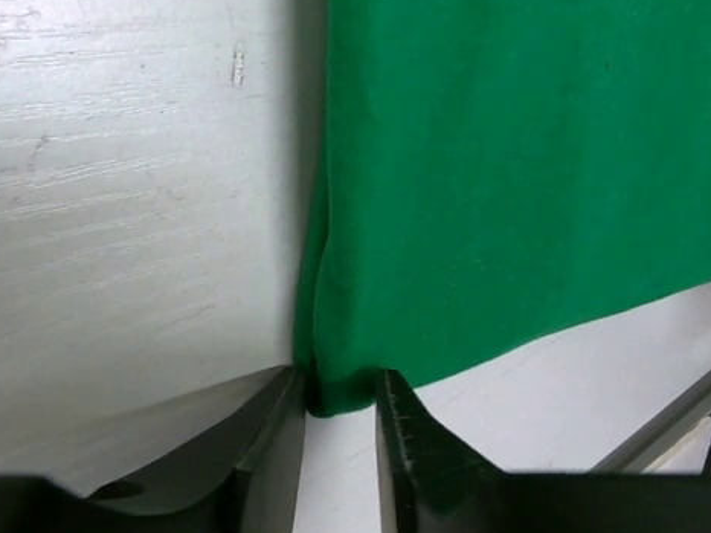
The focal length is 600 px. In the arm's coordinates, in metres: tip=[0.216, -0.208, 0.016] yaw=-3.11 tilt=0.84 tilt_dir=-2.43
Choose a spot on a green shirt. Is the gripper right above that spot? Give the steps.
Green shirt: pixel (539, 141)
Going straight down, the gripper lands at: (335, 380)
Gap right in the picture ≈ 0.077 m
Gap up in the picture ≈ 0.053 m
Picture right, in the arm's axes = (cos(yaw), sin(yaw)) = (cos(-3.11), sin(-3.11)) = (-1.000, -0.032)
Picture up, in the arm's axes = (-sin(yaw), cos(yaw)) = (0.032, -1.000)
Move = gap right · picture right + gap up · picture up = 0.077 · (-1.000, -0.032) + 0.053 · (0.032, -1.000) = (-0.075, -0.055) m
New position = tip + move = (0.216, -0.208) + (-0.075, -0.055) = (0.141, -0.263) m
Length of the move = √((-0.075)² + (-0.055)²) = 0.093 m
Lined up (within 0.02 m)? 0.093 ≥ 0.02, so no
